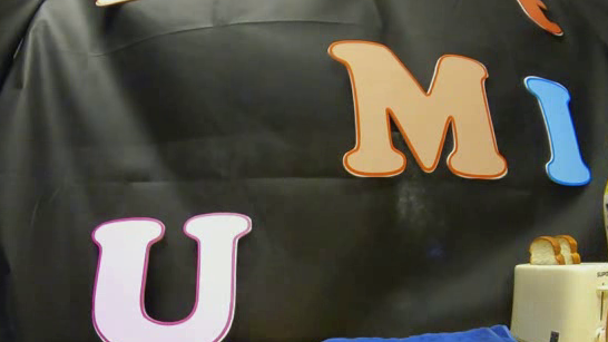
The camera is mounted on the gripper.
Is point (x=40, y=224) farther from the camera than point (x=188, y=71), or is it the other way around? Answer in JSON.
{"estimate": "point (x=188, y=71)"}

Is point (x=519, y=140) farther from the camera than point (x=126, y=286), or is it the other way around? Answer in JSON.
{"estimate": "point (x=519, y=140)"}

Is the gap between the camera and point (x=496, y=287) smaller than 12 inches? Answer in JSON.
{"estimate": false}

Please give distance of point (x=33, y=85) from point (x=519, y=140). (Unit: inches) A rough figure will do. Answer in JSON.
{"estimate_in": 45}

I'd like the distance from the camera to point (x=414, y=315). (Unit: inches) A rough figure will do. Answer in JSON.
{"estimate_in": 26}

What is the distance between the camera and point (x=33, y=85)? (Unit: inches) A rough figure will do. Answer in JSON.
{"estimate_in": 26}

